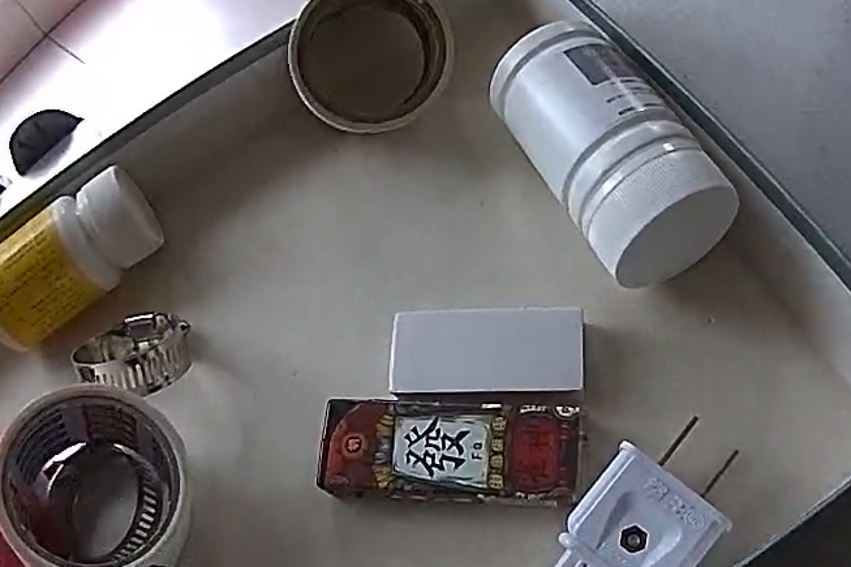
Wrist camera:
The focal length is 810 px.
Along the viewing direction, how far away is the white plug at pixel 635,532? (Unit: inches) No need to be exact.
7 inches
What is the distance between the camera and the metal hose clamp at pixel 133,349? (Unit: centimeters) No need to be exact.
22 centimeters
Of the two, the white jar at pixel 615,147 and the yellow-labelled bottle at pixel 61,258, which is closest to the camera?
the white jar
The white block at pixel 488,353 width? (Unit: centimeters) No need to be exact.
2 centimeters
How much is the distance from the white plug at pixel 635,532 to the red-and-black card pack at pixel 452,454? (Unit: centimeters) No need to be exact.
5 centimeters
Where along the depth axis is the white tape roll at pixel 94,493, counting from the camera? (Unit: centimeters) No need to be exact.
21 centimeters
